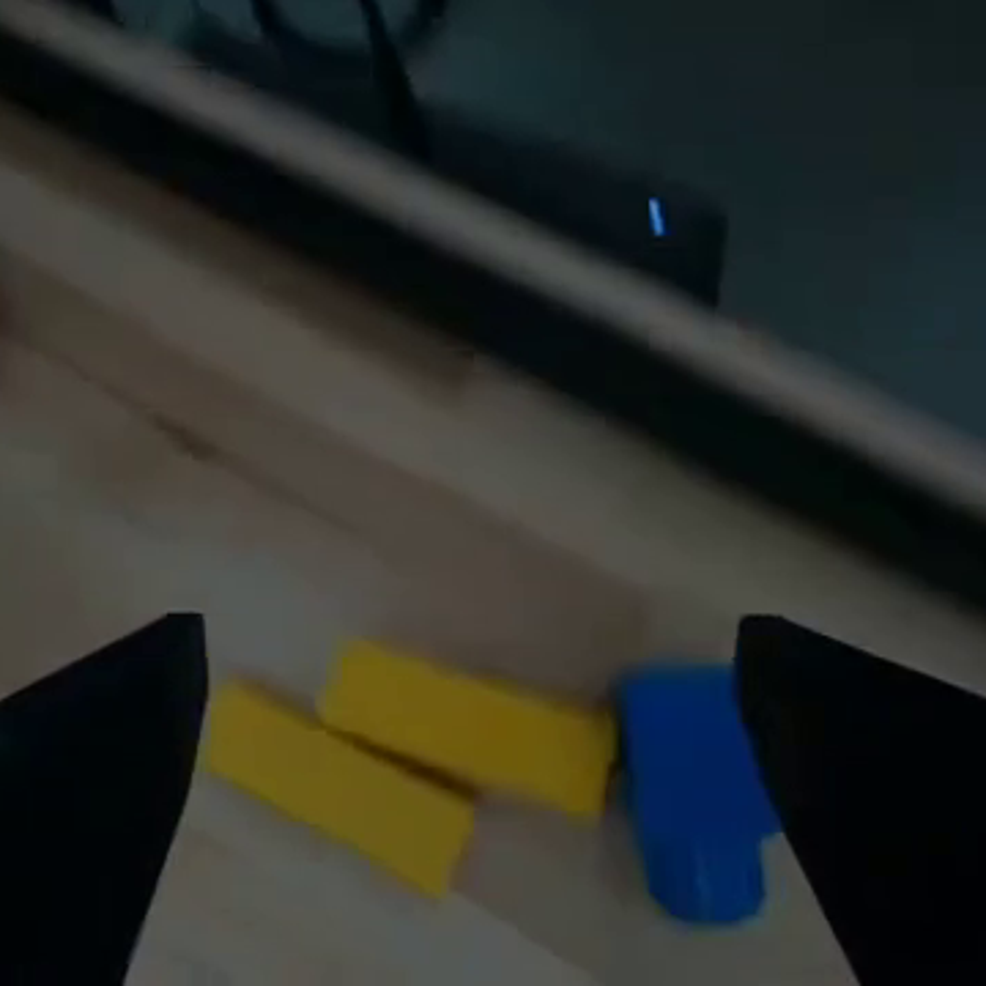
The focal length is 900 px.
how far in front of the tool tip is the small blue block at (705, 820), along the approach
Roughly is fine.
about 7 cm
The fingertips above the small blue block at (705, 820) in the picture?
yes
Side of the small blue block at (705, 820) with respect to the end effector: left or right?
right
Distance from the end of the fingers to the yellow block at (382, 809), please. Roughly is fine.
about 13 cm
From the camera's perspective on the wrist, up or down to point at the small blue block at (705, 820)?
down
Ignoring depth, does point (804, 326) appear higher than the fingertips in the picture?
yes
